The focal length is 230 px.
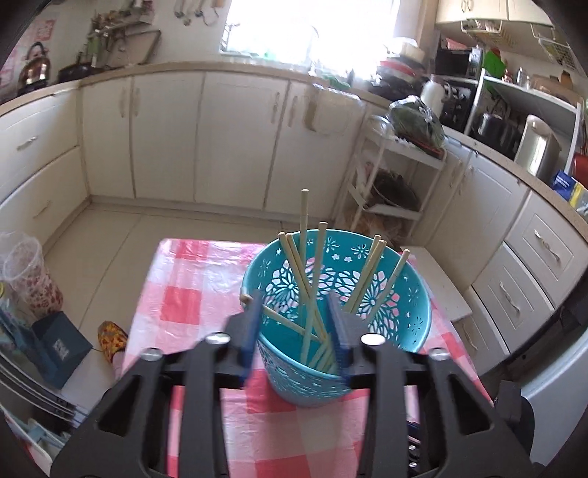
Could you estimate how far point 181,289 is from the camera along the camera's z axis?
0.29 m

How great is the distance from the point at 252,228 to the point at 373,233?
615 mm

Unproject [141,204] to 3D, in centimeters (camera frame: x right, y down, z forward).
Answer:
(-85.2, -19.2, 106.2)

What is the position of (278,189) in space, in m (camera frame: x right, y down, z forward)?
(-0.072, -0.247, 1.123)

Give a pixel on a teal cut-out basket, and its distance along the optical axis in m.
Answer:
(397, 305), 0.189 m

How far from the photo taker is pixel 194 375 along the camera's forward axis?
5.6 cm

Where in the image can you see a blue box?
[59,346]

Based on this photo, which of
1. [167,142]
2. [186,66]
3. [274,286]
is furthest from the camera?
[167,142]

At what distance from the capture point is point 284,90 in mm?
820

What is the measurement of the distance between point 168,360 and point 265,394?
0.19m

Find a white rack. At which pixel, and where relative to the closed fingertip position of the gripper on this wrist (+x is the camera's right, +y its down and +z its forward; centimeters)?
(397, 177), offset (51.9, -34.0, 87.3)

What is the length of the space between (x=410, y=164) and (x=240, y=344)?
122.9cm

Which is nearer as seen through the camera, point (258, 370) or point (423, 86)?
point (258, 370)

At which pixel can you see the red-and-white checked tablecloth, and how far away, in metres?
[191, 287], 0.299 metres

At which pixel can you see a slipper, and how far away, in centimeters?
[110,338], 45.4 centimeters

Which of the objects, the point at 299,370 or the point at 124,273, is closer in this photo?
the point at 299,370

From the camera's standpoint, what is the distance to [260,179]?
1.08 m

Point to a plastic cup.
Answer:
(29, 279)

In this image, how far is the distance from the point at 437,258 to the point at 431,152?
480 mm

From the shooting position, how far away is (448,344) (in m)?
0.30

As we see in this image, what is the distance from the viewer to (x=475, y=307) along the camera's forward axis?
63.1 centimetres

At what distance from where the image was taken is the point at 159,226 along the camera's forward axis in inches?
40.11

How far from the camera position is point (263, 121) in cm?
90.2
